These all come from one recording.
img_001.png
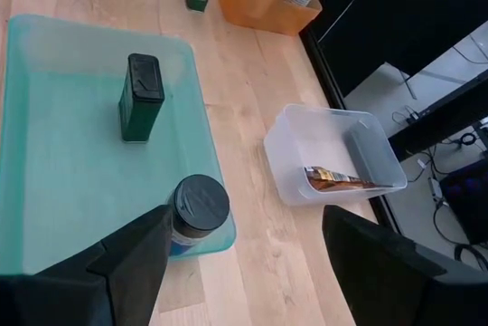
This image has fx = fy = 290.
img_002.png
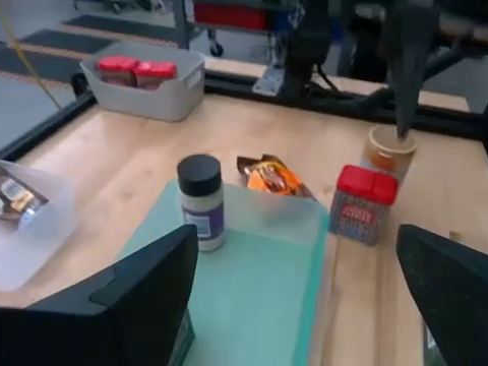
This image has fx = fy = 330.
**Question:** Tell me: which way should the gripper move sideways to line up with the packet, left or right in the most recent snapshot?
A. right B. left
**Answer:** B.

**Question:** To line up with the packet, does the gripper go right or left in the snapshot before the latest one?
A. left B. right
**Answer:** B.

